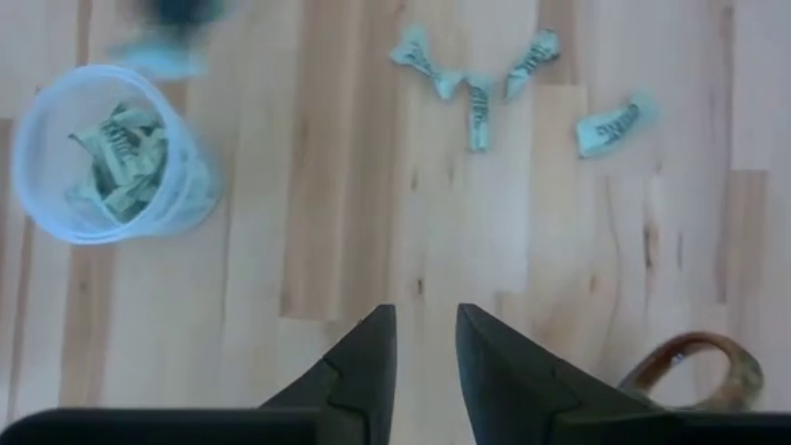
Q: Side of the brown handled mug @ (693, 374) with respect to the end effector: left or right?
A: right
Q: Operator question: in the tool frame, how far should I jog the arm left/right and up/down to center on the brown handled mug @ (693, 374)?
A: right: 19.6 cm, then down: 12.7 cm
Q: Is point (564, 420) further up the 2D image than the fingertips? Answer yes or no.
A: no
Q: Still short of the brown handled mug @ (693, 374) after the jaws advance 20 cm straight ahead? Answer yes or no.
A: no
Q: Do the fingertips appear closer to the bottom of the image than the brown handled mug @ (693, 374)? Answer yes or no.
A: no
